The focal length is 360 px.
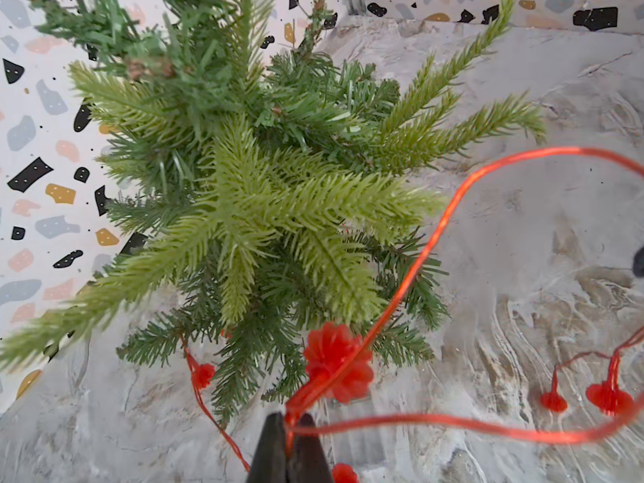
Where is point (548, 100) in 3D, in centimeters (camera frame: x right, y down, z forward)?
(30.4, -18.1, 51.4)

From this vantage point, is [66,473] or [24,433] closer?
[66,473]

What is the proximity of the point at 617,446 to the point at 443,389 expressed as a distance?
0.445 feet

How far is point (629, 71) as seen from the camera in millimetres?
500

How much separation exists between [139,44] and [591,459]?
1.401 ft

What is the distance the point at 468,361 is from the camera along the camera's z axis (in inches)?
15.30

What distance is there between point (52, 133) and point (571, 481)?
667 millimetres

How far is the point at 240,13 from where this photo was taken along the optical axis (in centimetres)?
13.8

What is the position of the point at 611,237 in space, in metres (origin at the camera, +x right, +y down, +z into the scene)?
(0.301, -0.006, 0.409)

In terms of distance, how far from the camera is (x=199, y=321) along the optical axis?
0.26 metres

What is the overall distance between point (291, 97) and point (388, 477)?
336mm

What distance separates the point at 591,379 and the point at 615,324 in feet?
0.19

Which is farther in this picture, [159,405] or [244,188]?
[159,405]

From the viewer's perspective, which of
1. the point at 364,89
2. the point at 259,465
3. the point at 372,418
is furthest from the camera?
the point at 372,418

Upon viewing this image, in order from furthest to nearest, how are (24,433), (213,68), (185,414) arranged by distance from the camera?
(24,433) → (185,414) → (213,68)

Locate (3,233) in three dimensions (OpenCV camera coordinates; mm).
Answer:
(-431, -11, 461)

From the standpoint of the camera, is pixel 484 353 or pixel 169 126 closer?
pixel 169 126

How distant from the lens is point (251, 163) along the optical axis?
15.8cm

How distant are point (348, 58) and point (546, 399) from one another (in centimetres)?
59.4

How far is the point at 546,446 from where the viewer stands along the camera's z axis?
341 mm

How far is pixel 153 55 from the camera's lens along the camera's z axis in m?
0.14

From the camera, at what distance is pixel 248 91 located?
0.17 meters

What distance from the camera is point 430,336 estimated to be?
410 millimetres
